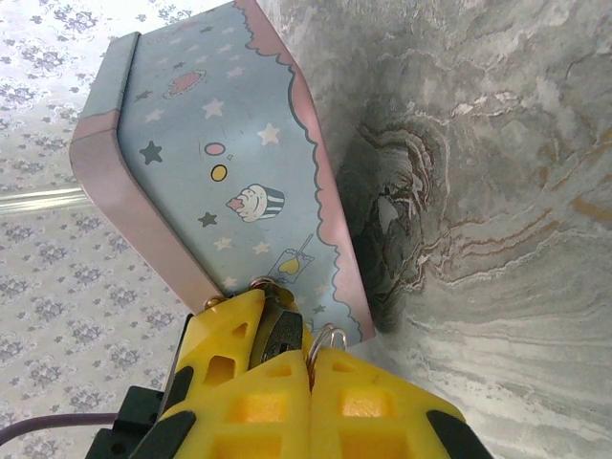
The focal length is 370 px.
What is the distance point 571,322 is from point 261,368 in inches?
3.09

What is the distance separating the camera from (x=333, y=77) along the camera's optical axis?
0.233 meters

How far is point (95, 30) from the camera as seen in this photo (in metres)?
0.515

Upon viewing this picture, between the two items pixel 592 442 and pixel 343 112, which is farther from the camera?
pixel 343 112

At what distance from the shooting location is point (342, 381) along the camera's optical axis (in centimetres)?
7.5

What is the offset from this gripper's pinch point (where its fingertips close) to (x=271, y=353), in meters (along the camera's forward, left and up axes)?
(0.034, 0.013, -0.007)

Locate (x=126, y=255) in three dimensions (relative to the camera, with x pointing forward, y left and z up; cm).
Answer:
(75.3, 36.6, -5.2)

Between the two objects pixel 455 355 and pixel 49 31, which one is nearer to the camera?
pixel 455 355

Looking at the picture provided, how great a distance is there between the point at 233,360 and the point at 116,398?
0.632 m

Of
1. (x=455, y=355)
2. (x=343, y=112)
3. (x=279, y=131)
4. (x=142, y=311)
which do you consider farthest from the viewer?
(x=142, y=311)

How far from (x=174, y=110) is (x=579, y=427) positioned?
0.143m

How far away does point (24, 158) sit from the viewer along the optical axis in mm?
682

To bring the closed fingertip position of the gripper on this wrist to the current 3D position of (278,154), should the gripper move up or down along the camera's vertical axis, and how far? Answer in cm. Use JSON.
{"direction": "up", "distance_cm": 6.0}

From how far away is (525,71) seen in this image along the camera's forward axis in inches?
3.76

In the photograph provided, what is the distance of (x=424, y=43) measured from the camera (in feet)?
0.444

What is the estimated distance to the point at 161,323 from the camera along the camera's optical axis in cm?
70.2

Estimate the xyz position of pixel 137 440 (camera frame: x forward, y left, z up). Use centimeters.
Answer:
(15.9, 7.3, -9.0)

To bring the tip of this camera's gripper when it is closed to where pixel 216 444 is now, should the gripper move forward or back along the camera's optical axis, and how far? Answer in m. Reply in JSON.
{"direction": "back", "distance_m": 0.035}

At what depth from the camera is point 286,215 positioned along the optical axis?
13.7cm

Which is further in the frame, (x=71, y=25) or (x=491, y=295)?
(x=71, y=25)

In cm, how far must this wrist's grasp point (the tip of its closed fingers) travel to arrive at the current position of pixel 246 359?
4.8

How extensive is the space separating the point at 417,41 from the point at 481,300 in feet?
0.320

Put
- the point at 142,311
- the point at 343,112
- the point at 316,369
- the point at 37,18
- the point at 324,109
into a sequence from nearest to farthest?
the point at 316,369
the point at 343,112
the point at 324,109
the point at 37,18
the point at 142,311

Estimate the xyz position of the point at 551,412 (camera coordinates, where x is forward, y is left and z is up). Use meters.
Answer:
(0.105, -0.069, -0.052)

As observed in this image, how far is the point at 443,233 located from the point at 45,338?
2.504 ft

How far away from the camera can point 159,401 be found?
17.8cm
